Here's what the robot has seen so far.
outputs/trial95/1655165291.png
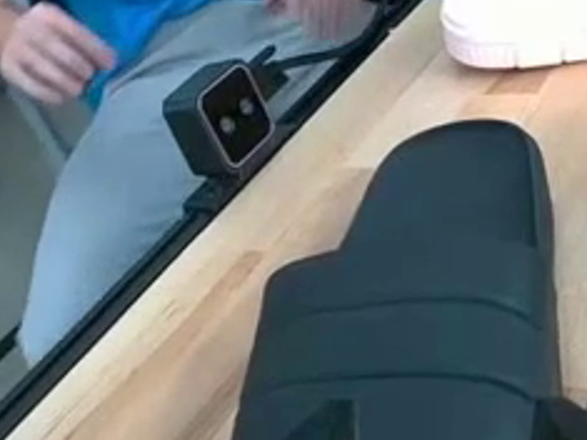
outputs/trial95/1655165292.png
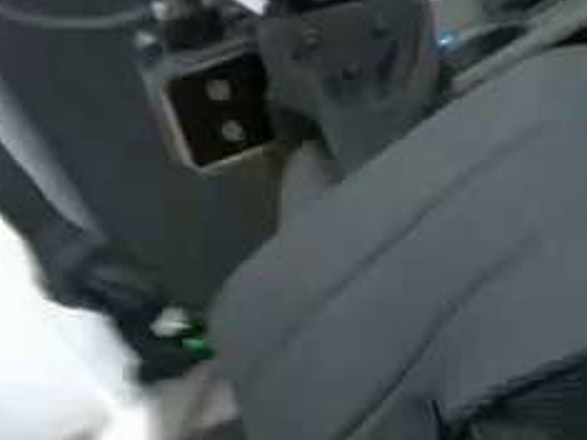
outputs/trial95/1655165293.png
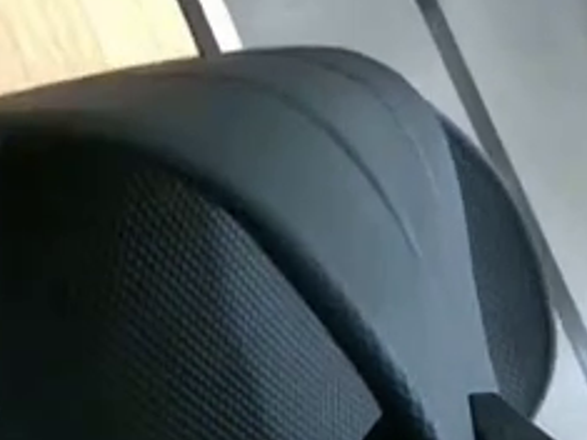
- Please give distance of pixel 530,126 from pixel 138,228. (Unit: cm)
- 190.6 centimeters
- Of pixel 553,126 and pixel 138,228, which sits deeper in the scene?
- Pixel 553,126
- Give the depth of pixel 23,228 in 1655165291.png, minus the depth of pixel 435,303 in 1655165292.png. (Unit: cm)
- 236.4 centimeters
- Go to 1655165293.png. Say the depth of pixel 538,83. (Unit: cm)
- 200.5 centimeters
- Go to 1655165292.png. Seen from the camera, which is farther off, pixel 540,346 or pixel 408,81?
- Pixel 408,81
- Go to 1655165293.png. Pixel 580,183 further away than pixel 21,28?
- Yes
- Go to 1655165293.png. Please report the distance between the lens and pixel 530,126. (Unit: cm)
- 192.1 centimeters
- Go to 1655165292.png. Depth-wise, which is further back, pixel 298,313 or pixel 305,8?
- Pixel 305,8
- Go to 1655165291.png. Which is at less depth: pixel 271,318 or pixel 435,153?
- Pixel 271,318
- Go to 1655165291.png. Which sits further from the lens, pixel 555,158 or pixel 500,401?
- Pixel 555,158
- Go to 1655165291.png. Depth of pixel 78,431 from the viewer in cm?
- 32.0 centimeters
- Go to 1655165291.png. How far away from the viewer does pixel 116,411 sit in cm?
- 32.2 centimeters
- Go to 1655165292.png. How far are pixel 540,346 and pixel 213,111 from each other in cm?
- 21.3 centimeters
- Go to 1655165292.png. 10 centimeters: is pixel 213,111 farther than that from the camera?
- Yes
